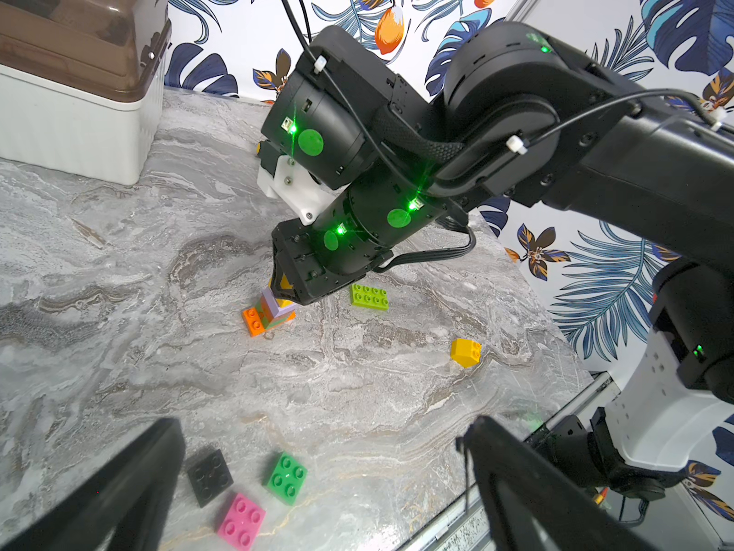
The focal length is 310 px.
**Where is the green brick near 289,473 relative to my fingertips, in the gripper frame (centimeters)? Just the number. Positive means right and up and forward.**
[-3.8, -23.2, 12.5]

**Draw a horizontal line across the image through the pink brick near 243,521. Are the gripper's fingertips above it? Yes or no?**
Yes

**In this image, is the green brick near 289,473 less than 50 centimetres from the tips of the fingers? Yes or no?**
Yes

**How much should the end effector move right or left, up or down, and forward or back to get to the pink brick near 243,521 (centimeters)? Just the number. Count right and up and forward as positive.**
[-7.5, -23.5, 8.7]

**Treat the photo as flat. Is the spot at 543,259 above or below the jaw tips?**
Above

